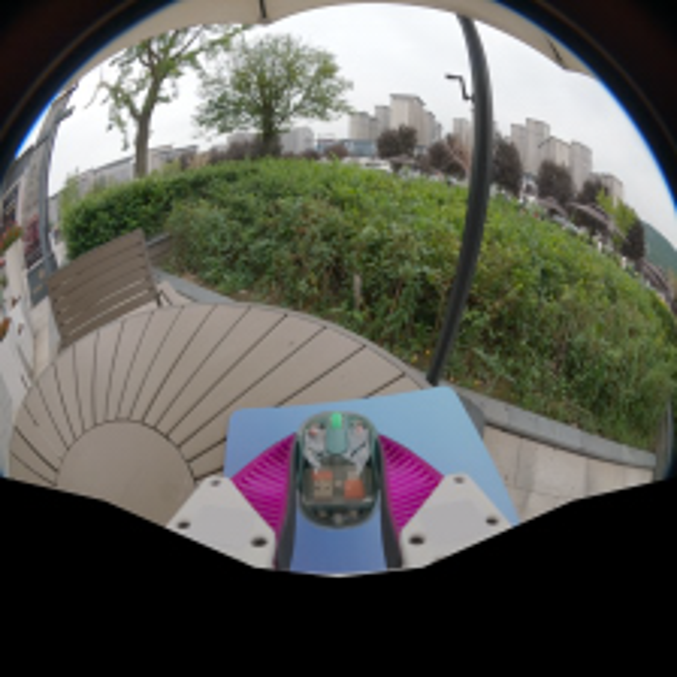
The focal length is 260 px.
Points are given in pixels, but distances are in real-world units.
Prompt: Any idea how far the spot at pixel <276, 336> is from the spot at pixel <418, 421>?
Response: 22.9 cm

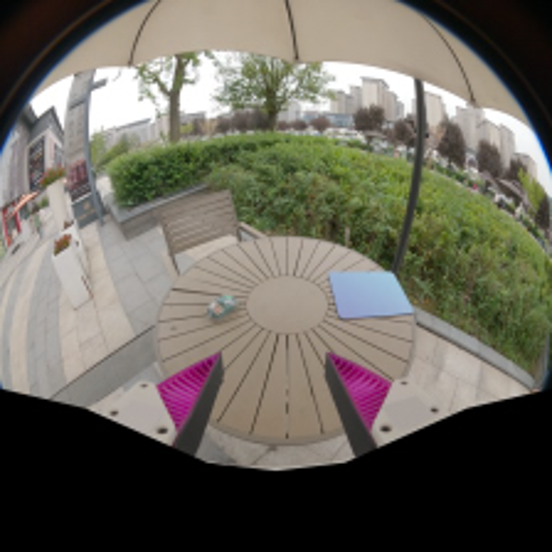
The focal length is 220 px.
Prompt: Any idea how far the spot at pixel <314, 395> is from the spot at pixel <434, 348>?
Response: 146.6 cm

